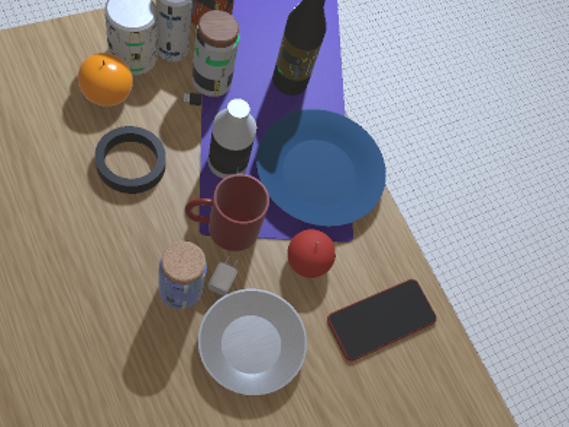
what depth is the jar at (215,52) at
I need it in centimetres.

It's roughly 101.4 centimetres from the lens.

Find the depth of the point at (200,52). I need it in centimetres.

Around 102.9 centimetres.

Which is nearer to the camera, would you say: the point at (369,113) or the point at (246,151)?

The point at (246,151), it seems.

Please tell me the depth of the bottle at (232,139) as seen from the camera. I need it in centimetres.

96.3 centimetres, roughly.

